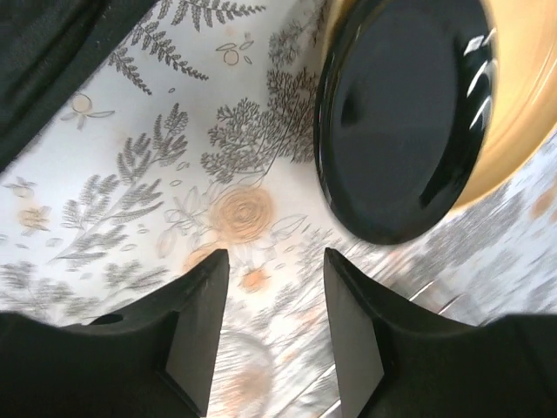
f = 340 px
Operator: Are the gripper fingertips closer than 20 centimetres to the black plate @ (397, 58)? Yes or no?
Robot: Yes.
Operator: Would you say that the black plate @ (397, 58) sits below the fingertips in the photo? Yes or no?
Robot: No.
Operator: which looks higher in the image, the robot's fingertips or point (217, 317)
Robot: The robot's fingertips.
